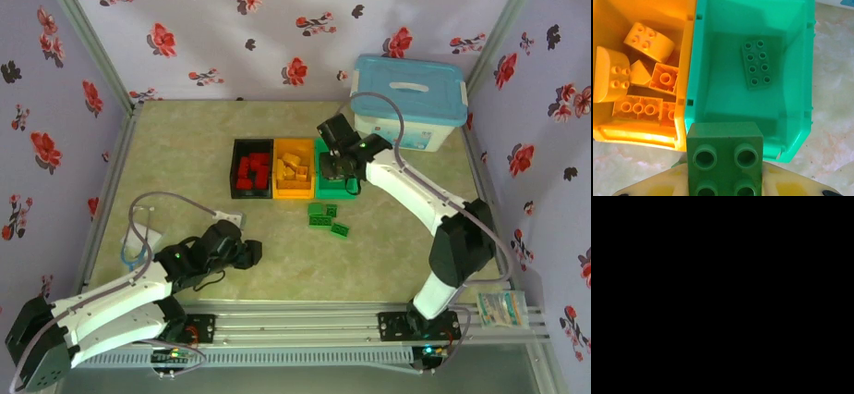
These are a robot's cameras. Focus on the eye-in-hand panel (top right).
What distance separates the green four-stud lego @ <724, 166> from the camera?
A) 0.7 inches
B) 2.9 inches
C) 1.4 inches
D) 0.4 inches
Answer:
B) 2.9 inches
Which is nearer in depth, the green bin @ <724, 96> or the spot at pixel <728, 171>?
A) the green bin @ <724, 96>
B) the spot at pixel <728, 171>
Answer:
B) the spot at pixel <728, 171>
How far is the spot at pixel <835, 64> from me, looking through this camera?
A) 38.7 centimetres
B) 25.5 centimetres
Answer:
B) 25.5 centimetres
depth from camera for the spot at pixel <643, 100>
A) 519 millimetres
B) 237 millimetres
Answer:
B) 237 millimetres
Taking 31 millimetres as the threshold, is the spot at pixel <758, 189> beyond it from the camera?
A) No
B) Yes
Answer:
B) Yes
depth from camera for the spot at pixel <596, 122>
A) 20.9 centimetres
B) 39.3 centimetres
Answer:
A) 20.9 centimetres
